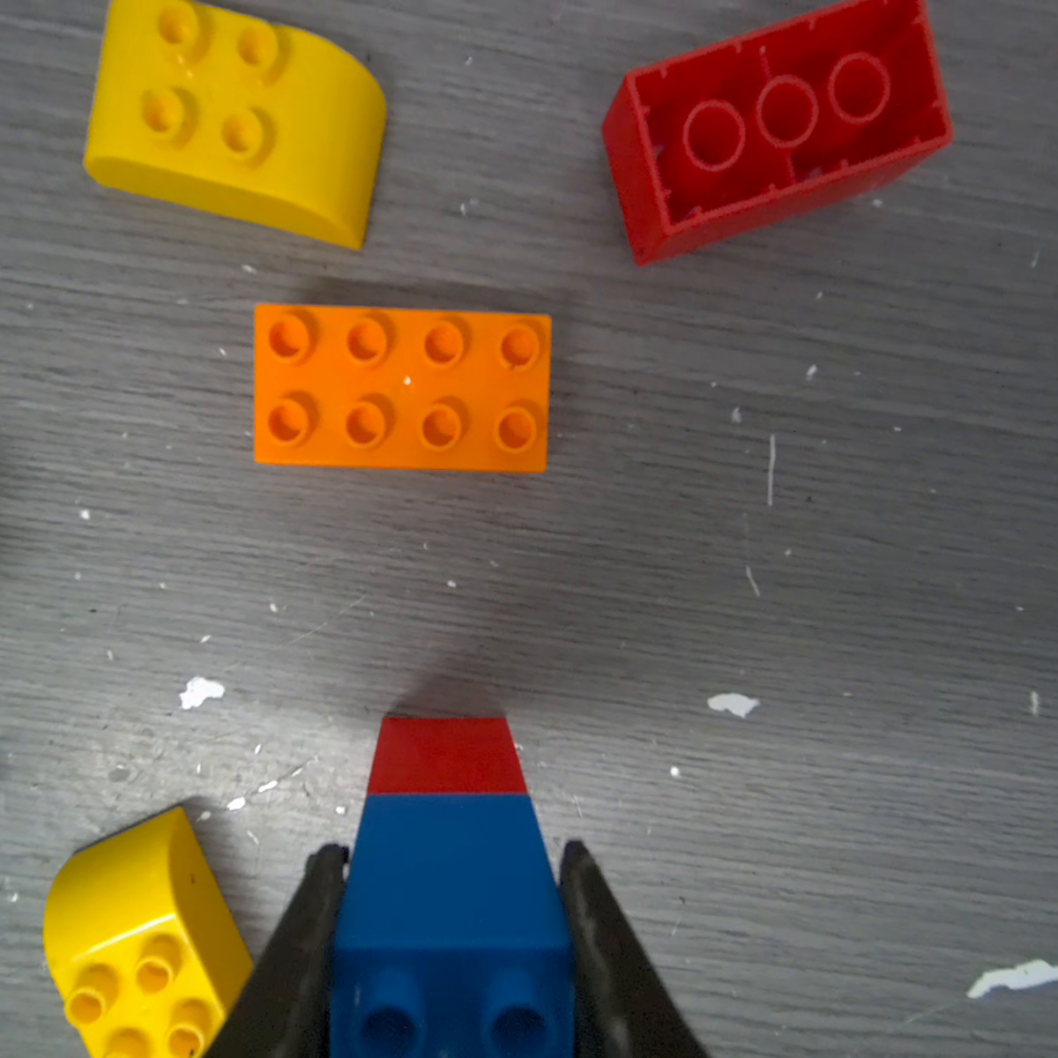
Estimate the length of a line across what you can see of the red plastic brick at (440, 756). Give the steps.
Actual size ≈ 2.9 cm
Opposite edges: (374, 756), (517, 756)
Size in the image = 517 − 374 = 143 px
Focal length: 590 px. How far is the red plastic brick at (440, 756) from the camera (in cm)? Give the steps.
Distance = focal length × actual size ÷ size in the image = 590 × 2.9 ÷ 143 = 12.0 cm
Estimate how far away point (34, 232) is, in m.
0.14
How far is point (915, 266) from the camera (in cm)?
14.1
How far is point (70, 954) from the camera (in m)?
0.13
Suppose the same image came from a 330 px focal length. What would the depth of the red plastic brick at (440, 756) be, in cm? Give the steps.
Distance = focal length × actual size ÷ size in the image = 330 × 2.9 ÷ 143 = 6.7 cm
